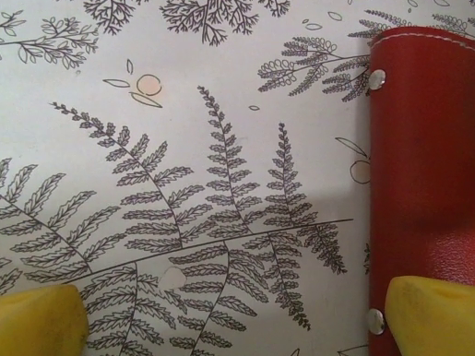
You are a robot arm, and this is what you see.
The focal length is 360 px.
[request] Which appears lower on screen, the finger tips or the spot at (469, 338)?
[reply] The spot at (469, 338)
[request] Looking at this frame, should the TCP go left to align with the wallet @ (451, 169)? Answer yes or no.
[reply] No
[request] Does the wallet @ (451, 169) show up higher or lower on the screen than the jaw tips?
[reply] Higher
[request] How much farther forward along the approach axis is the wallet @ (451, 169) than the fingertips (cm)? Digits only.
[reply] 2
